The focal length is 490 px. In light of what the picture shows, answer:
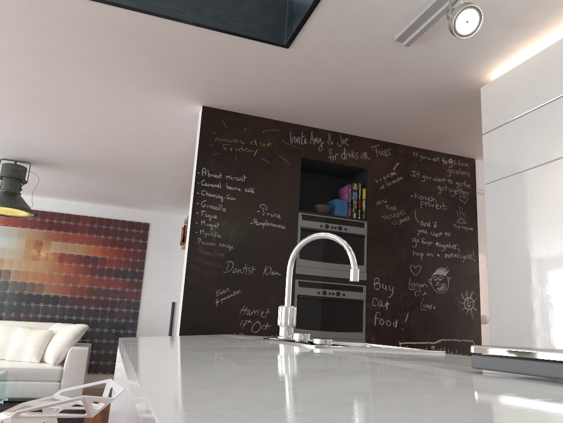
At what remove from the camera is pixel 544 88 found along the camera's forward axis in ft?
8.24

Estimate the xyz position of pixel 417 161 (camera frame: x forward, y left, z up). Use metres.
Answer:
(4.15, -1.15, 0.43)

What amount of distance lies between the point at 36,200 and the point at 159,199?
180cm

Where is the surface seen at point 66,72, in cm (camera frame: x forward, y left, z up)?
(323, 142, 92)

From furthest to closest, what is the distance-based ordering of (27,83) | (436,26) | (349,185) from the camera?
(349,185) → (27,83) → (436,26)

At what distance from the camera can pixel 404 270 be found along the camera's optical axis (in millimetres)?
3901

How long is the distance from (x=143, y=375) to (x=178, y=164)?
14.5ft

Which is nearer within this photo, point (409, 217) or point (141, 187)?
point (409, 217)

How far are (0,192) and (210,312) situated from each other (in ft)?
10.0

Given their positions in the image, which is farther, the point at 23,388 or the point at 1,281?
the point at 1,281

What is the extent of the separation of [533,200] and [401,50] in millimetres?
1081

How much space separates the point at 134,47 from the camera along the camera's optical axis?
2.88m

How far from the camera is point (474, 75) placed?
2.98 metres

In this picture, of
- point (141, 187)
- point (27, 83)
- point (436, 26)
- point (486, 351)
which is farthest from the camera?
point (141, 187)

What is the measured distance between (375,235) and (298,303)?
85 cm

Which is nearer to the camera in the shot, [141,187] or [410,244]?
[410,244]

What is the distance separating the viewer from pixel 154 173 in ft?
17.6

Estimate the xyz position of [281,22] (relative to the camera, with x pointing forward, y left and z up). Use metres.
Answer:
(2.78, 0.00, 1.07)

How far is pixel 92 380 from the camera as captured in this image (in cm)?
659

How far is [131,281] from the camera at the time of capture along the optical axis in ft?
22.9

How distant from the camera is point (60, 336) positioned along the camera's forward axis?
550 centimetres

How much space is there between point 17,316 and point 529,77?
6.50 meters

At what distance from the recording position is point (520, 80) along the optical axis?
268cm
